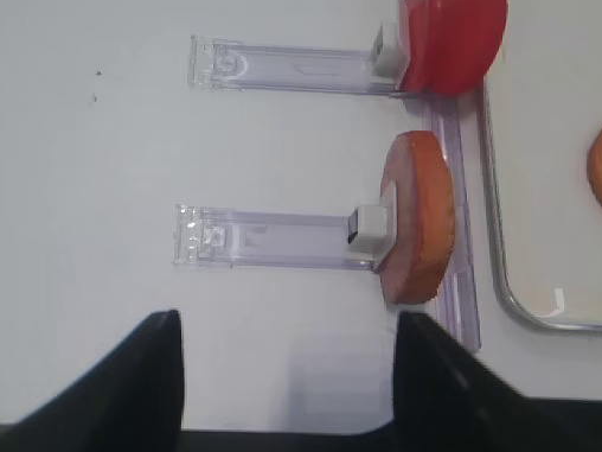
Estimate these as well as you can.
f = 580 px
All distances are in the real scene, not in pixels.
The Euclidean distance from the point at 471,390 to the point at 508,298 measures 12 in.
For the point at 508,298 versus the point at 52,409, closer to the camera is the point at 52,409.
The estimated depth of the point at 229,262 from the camera is 14 in.
